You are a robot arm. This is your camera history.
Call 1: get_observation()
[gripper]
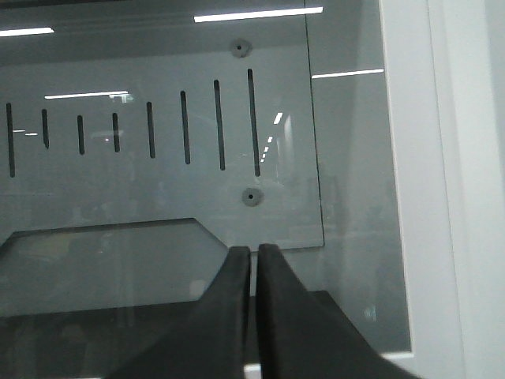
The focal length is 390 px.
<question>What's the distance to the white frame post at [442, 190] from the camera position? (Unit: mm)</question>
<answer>around 320 millimetres</answer>
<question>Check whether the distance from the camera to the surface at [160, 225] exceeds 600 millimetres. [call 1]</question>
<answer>yes</answer>
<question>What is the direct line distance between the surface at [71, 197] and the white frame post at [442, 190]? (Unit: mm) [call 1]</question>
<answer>around 1026 millimetres</answer>
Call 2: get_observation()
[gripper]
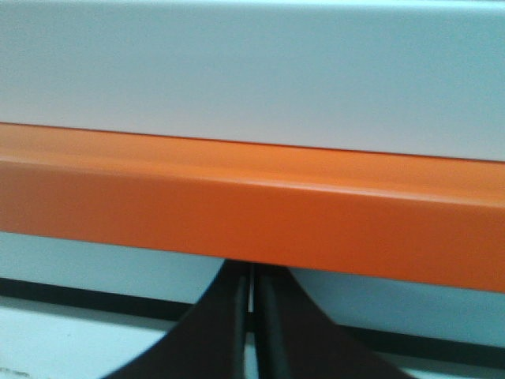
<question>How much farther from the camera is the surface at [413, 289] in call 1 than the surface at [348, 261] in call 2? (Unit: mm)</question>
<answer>335 millimetres</answer>
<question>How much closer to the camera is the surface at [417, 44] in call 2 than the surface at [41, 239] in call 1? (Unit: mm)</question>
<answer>1032 millimetres</answer>
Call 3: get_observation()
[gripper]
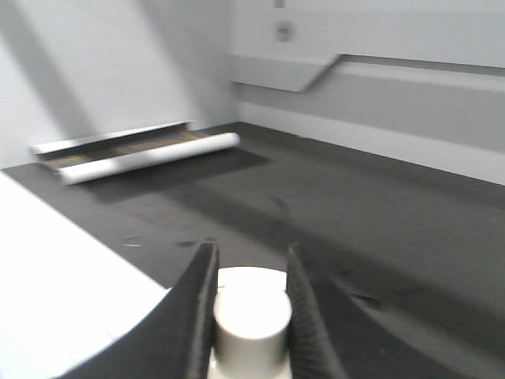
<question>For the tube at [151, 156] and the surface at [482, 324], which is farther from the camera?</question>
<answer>the tube at [151, 156]</answer>
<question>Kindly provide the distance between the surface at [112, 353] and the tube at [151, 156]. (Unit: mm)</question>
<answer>around 787 millimetres</answer>
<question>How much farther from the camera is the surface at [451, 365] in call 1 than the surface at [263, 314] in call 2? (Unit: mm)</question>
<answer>324 millimetres</answer>
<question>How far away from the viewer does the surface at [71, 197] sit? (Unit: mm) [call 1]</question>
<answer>around 1100 millimetres</answer>
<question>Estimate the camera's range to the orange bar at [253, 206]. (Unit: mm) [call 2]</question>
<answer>around 86 millimetres</answer>
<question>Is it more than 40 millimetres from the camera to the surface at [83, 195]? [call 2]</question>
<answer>yes</answer>
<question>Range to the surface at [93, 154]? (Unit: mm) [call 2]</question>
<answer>around 95 millimetres</answer>
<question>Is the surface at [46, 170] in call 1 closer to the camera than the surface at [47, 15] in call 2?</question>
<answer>no</answer>
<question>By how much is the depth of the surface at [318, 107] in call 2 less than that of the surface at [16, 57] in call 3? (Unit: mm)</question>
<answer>672 millimetres</answer>
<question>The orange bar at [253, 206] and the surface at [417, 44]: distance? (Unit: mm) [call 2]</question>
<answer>around 49 millimetres</answer>
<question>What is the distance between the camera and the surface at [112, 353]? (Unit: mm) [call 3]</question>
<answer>around 63 millimetres</answer>
